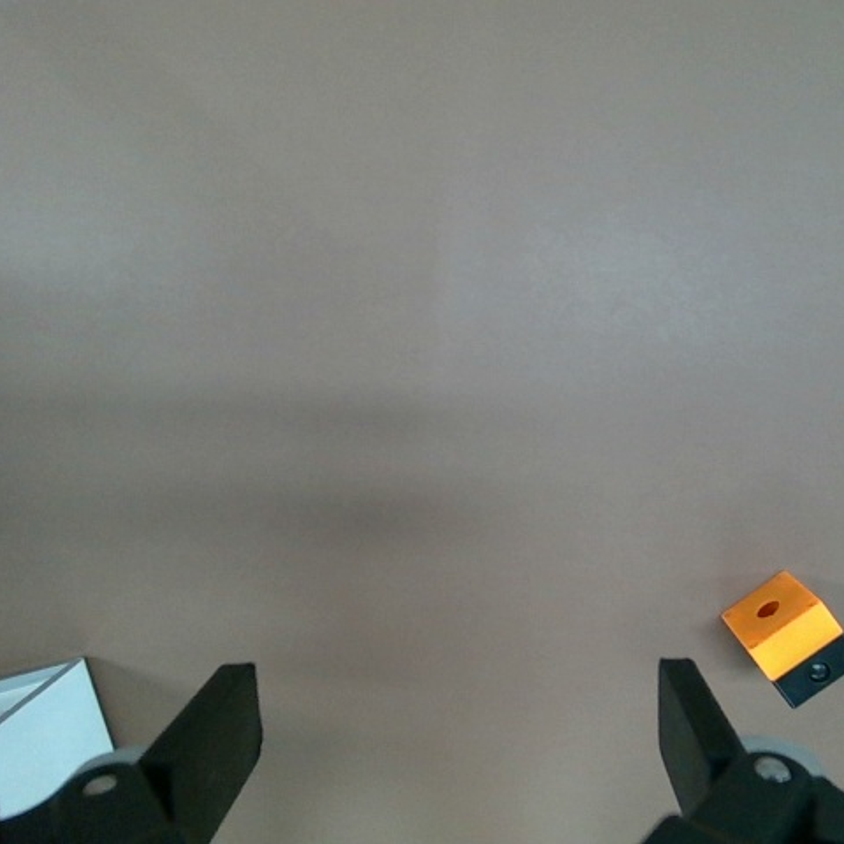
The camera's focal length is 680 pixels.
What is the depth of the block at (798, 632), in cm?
53.5
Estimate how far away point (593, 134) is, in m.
0.56
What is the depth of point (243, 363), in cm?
58.6
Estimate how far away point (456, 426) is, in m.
0.59
